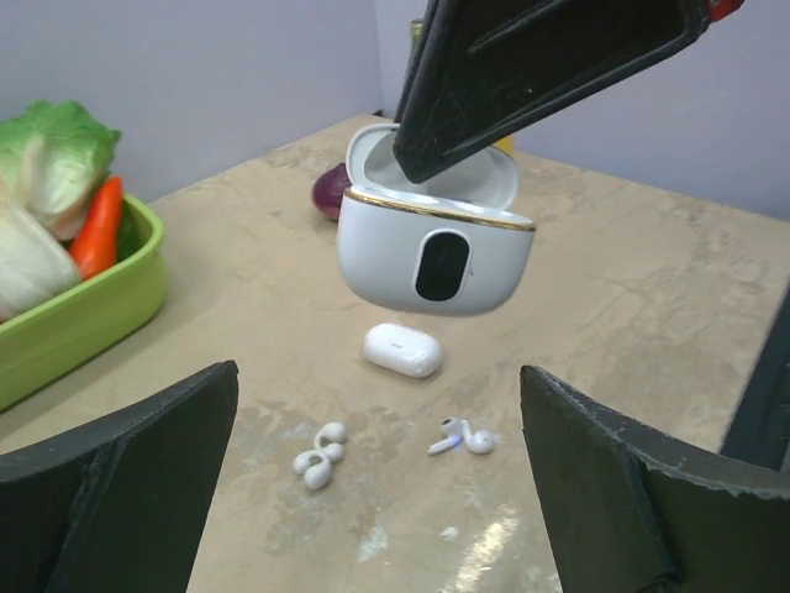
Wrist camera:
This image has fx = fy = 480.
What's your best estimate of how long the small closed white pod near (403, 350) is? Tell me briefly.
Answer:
It measures roughly 6.6 cm.
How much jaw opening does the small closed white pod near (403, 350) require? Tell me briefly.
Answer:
Maybe 3.8 cm.
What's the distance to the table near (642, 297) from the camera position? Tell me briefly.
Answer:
Approximately 45.2 cm.
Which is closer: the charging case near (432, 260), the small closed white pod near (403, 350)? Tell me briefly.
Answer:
the charging case
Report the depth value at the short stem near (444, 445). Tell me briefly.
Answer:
That's 33.6 cm.
